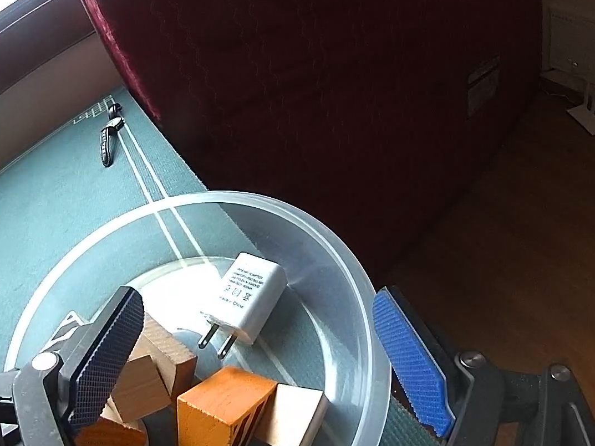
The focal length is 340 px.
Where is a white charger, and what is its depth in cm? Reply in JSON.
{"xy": [241, 303], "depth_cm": 16.3}
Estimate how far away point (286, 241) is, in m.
0.190
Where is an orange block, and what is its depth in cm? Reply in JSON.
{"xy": [219, 413], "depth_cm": 11.9}
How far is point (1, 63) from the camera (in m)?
0.486
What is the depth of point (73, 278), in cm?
20.9
